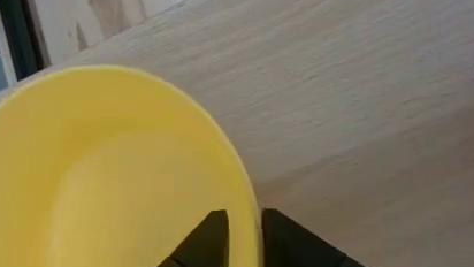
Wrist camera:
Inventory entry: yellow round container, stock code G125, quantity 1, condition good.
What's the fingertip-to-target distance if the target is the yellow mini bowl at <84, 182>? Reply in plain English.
From the fingertips, the distance to the yellow mini bowl at <84, 182> comes to 8 cm.
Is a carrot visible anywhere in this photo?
No, there is no carrot visible in the photo.
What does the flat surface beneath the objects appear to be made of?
Wood or a wood-look material.
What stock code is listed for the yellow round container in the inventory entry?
The stock code listed is G125.
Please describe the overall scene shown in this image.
A rounded yellow container, resembling a bowl, occupies the left side of the view above a pale surface with a wood-grain pattern. Dark gripper fingers appear at the bottom edge, overlapping the container's rim. A dark object is partly visible in the upper left corner.
